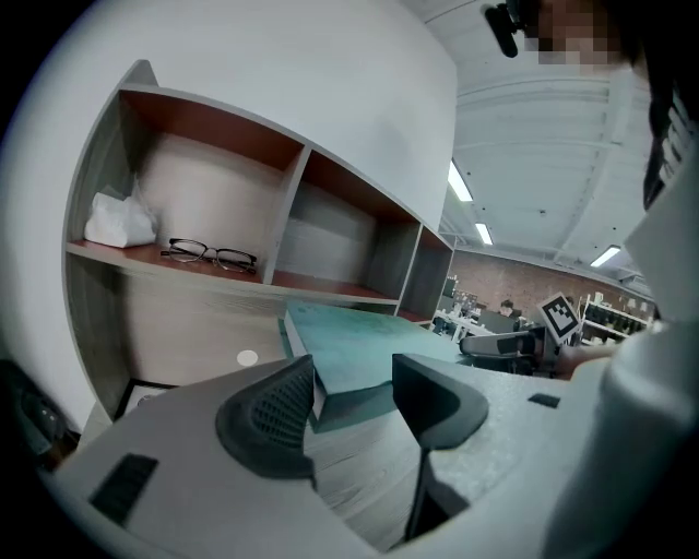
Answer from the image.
Q: I want to know how far the point at column 415, row 166 is from the camera.
1) 51 centimetres
2) 81 centimetres
A: 1
Q: How distant is the point at column 409, row 271 from the point at column 240, row 312?
1) 40 centimetres
2) 68 centimetres
A: 1
Q: i need the depth for the point at column 240, row 312
1) 45 centimetres
2) 31 centimetres
A: 2
Q: Camera distance of the point at column 389, row 197?
1) 62 centimetres
2) 30 centimetres
A: 2
